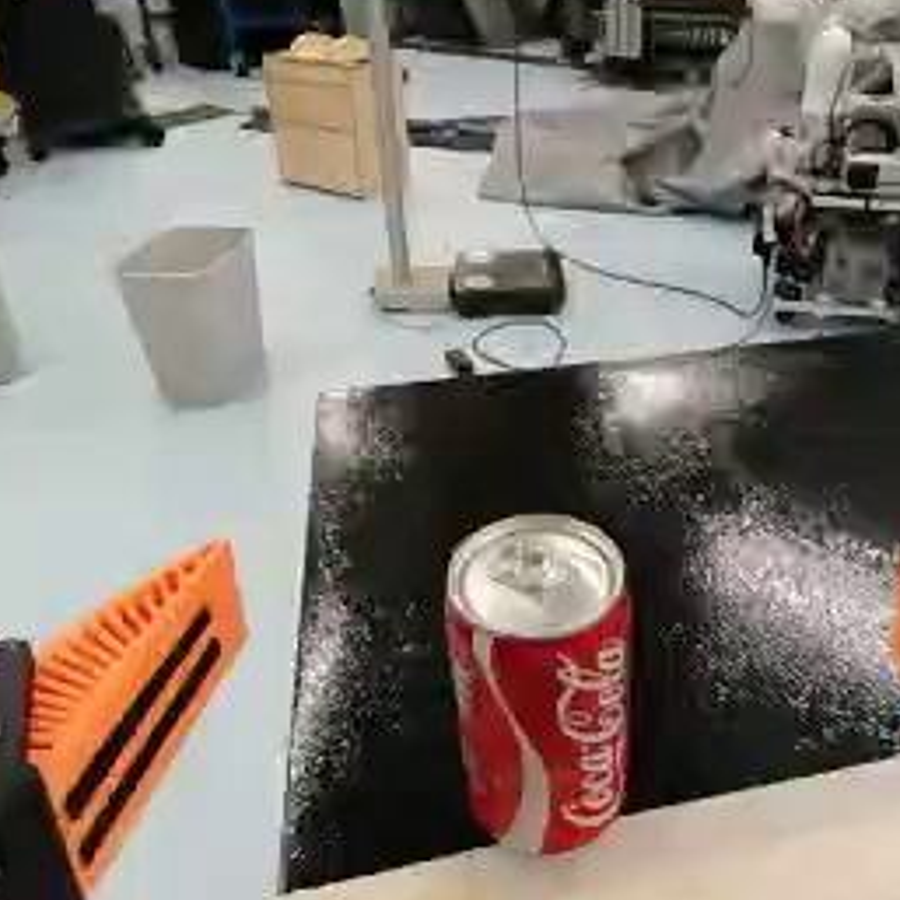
How long is the can at (544, 688) in reality? Use m.
Answer:
The longest side of the can at (544, 688) is approximately 0.12 metres.
Wider than 0.03 metres? I mean the can at (544, 688). Reply YES or NO.
Answer:
YES.
Using depth, how far is the boxy wooden cabinet at (320, 127) from the can at (544, 688)? Use m.
Answer:
Going straight from the boxy wooden cabinet at (320, 127) to the can at (544, 688) covers 3.66 metres.
Depth to the boxy wooden cabinet at (320, 127), please. Use m.
Answer:
The camera sees the boxy wooden cabinet at (320, 127) at a depth of 3.55 metres.
